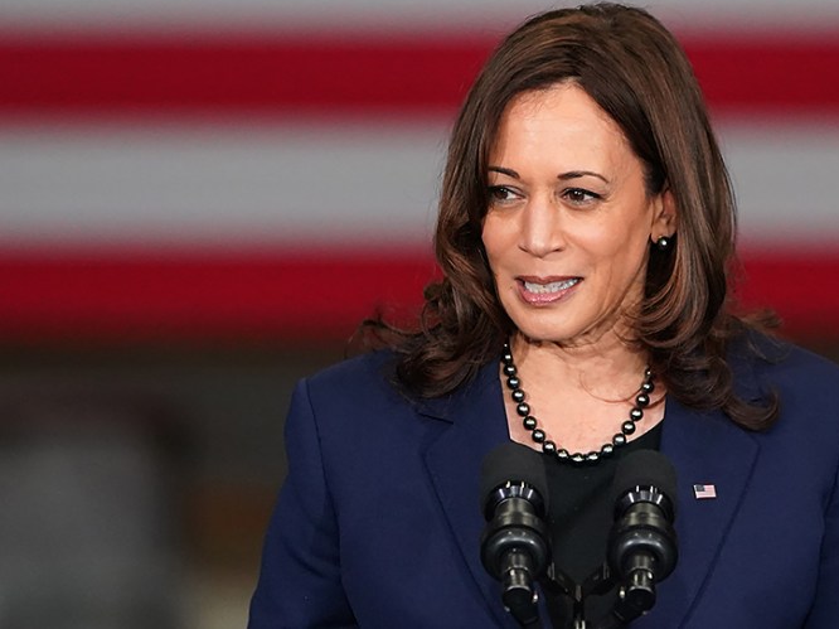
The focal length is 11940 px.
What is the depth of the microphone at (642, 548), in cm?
854.3
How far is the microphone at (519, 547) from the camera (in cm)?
853.2
